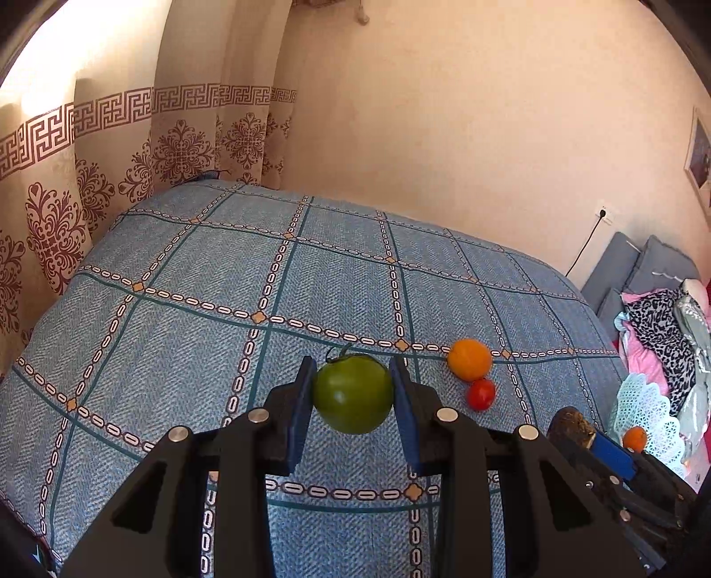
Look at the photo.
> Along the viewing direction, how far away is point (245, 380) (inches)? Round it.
Seen from the camera, point (245, 380) lies at a depth of 7 in.
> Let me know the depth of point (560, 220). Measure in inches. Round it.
The z-distance from the camera to point (560, 220) is 39 in.
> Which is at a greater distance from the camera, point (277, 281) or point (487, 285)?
Of point (277, 281) and point (487, 285), the camera is farther from point (487, 285).
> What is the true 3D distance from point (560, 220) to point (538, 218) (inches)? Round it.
distance from point (560, 220) to point (538, 218) is roughly 5 in
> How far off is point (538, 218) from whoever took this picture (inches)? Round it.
Point (538, 218) has a depth from the camera of 40 in.
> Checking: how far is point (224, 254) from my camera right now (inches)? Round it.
The camera is separated from point (224, 254) by 10 in.
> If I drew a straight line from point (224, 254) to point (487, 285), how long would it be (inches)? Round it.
Point (224, 254) and point (487, 285) are 13 in apart.
